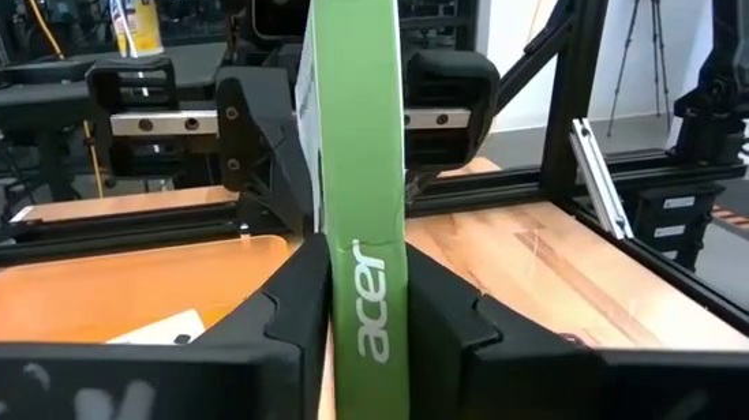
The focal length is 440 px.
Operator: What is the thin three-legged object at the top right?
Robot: It is a black tripod standing against the pale wall.
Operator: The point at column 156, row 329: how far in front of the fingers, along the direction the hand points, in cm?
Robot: 20.9
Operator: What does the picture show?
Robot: A black robot gripper holds a green and white box upright over a wooden table, with an orange tray to the left and black robotic equipment behind.
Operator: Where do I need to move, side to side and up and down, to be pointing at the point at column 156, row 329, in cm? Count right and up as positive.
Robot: (-14.6, -19.0)
